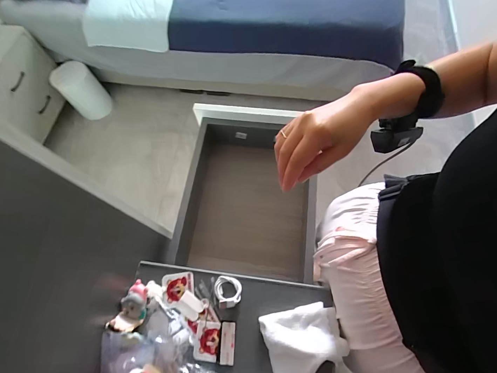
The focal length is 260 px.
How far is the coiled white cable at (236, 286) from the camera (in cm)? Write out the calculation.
Edges: (226, 275), (226, 308)
True size ≈ 5.7 cm
Size in the image = 308 - 275 = 33 px
Depth = focal length × true size / size in the image = 260 × 5.7 / 33 = 44.9 cm
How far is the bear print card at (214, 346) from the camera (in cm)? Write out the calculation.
Edges: (224, 321), (224, 365)
True size ≈ 7.3 cm
Size in the image = 365 - 321 = 44 px
Depth = focal length × true size / size in the image = 260 × 7.3 / 44 = 43.1 cm
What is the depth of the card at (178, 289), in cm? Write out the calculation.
Edges: (172, 273), (172, 304)
True size ≈ 5.5 cm
Size in the image = 304 - 273 = 31 px
Depth = focal length × true size / size in the image = 260 × 5.5 / 31 = 46.1 cm
